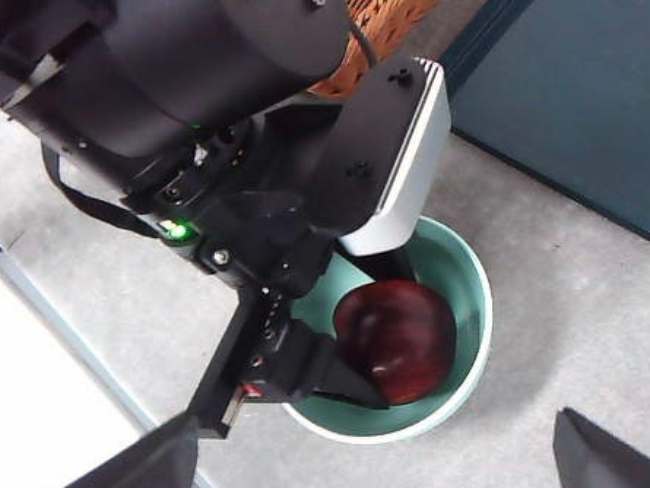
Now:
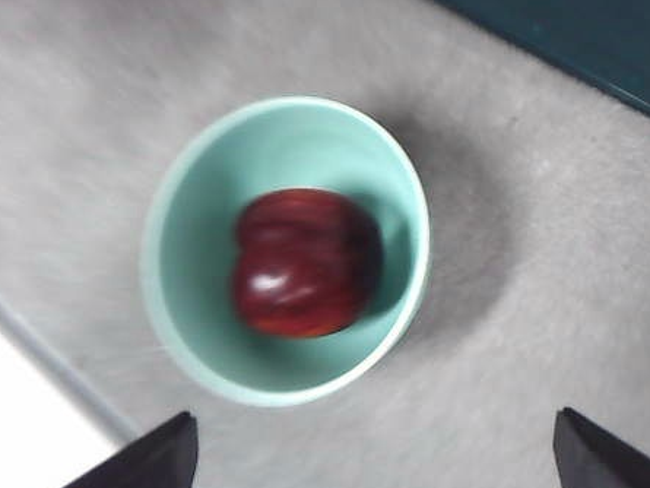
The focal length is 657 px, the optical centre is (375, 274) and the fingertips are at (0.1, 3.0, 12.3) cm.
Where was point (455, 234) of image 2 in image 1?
[507, 332]
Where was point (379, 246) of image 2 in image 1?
[450, 333]
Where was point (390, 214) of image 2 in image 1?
[463, 307]
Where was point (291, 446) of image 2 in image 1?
out of view
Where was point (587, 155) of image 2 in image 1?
[618, 276]
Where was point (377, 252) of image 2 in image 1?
[449, 338]
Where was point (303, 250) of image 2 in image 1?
[394, 330]
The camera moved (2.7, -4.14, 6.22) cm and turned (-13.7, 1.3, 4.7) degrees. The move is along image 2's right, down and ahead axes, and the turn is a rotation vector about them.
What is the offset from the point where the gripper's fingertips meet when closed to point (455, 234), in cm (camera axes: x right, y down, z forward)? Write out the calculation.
Same point in image 1: (507, 332)
Lens distortion: small
Corrected for the turn = (507, 332) rotated by (13.7, -1.3, -4.7) degrees = (491, 164)
Shift in y = 164 - 234 = -70 px
Pixels from centre = 164 - 274 = -110 px
Depth = (focal length * move down - pixels from centre * move ahead) / shift = (657 * (-4.14) - (-110) * 6.22) / (-70) = (-2719.98 - (-684.2)) / (-70) = -2035.78 / (-70) = 29.1 cm
Right of the camera = (x - centre x) * depth / focal length = (455 - 375) * 29.1 / 657 = 3.5 cm
Down from the camera = (y - centre y) * depth / focal length = (234 - 274) * 29.1 / 657 = -1.8 cm
From the fingertips = (right, down, depth) - fingertips = (3.5, -1.8, 29.1) - (0.1, 3.0, 12.3) = (3.4, -4.8, 16.8) cm
Would the fingertips close on that exact spot? no
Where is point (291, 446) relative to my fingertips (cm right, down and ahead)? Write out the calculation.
Same point in image 1: out of view, so can't triangulate
Estimated depth ~ 30.1 cm
Right of the camera = (x - centre x) * depth / focal length = (291 - 375) * 30.1 / 657 = -3.8 cm
Down from the camera = (y - centre y) * depth / focal length = (446 - 274) * 30.1 / 657 = 7.9 cm
From the fingertips = (right, down, depth) - fingertips = (-3.8, 7.9, 30.1) - (0.1, 3.0, 12.3) = (-3.9, 4.9, 17.8) cm
Would the fingertips close on that exact spot? no
